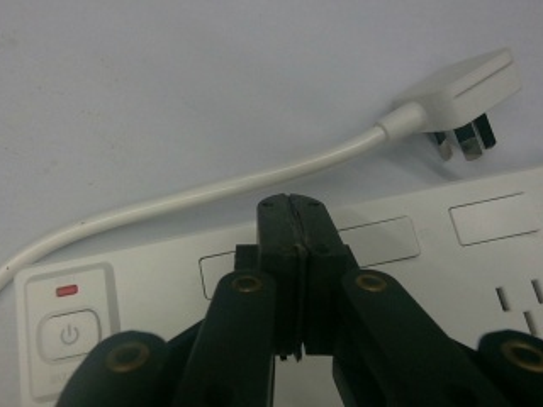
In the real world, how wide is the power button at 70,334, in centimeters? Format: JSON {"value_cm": 1.3}
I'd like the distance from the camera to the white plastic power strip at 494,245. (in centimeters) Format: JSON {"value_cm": 12.3}
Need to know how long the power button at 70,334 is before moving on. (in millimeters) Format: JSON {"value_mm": 19}
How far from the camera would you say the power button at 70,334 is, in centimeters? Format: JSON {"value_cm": 11.6}
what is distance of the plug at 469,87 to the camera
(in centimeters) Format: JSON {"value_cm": 12.4}
